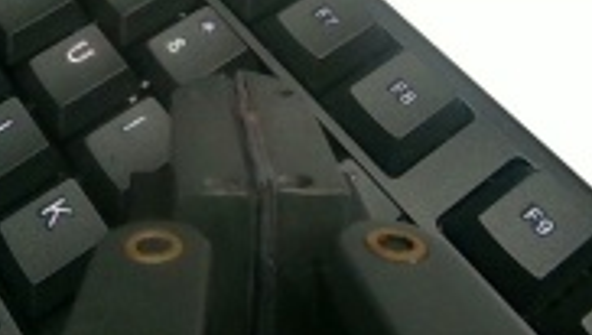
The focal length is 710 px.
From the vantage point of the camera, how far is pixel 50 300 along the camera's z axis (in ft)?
0.34

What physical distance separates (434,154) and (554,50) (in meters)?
0.05

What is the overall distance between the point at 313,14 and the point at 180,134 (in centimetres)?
5.2

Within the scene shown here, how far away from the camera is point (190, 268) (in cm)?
6.7

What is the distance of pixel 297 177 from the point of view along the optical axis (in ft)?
0.26

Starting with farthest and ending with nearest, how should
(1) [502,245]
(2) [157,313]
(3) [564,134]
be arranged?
(3) [564,134] → (1) [502,245] → (2) [157,313]

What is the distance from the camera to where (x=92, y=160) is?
113mm

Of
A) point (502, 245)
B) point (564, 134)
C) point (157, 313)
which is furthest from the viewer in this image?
point (564, 134)

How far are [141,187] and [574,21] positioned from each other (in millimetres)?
113

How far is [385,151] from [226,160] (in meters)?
0.05

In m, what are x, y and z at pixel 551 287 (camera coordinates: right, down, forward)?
(0.036, 0.017, 0.113)

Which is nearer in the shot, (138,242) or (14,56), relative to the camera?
(138,242)

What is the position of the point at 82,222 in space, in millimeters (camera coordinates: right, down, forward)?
(-33, 9, 108)

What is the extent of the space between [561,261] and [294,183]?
53 mm

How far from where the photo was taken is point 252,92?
9.5 cm

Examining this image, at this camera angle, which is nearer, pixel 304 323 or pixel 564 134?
pixel 304 323

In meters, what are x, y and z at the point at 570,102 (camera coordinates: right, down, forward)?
(0.055, -0.014, 0.155)

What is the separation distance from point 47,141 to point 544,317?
0.264 feet

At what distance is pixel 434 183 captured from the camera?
12.1 cm

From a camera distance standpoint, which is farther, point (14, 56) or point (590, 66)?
point (590, 66)

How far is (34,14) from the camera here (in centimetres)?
12.3

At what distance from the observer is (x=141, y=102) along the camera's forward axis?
0.383 ft

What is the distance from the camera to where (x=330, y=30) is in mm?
127
